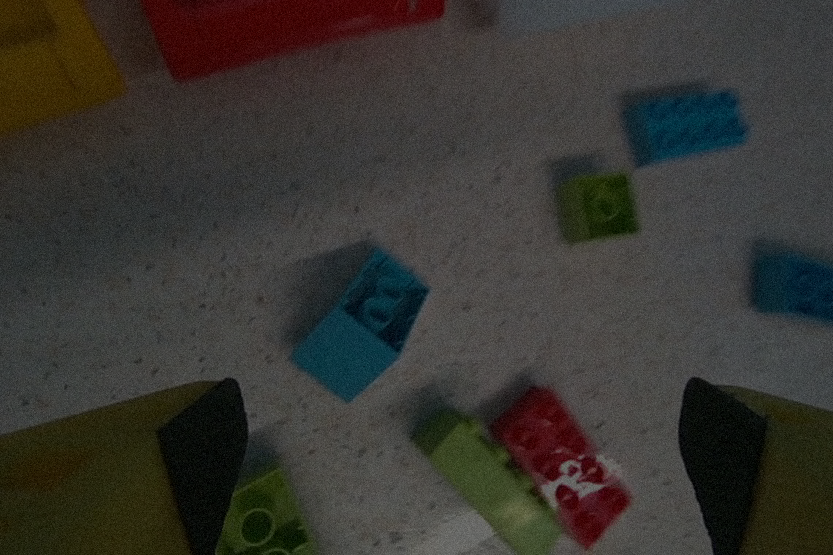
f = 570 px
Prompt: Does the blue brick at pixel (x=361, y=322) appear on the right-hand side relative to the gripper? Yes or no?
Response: no

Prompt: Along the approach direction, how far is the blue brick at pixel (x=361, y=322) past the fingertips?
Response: 111 millimeters

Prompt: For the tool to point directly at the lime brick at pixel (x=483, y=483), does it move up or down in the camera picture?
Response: down

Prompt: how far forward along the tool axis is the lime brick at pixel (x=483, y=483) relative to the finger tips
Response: 83 millimeters

